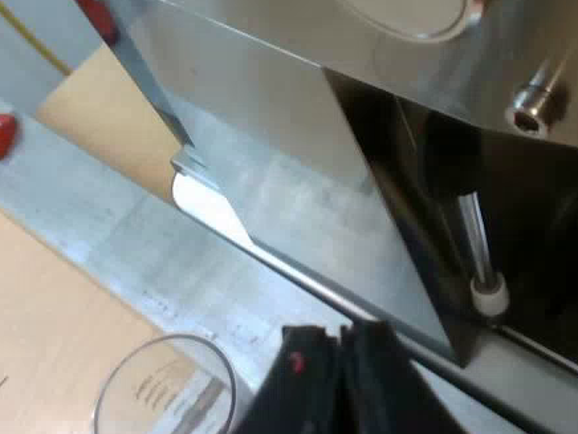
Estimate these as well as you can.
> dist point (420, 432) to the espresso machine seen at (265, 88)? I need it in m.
0.157 meters
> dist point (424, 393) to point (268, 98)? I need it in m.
0.152 meters
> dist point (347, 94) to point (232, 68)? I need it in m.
0.046 meters
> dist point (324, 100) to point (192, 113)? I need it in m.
0.091 meters
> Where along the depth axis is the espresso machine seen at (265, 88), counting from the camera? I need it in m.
0.229 meters
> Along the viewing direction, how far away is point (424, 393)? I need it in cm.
9.3 centimeters
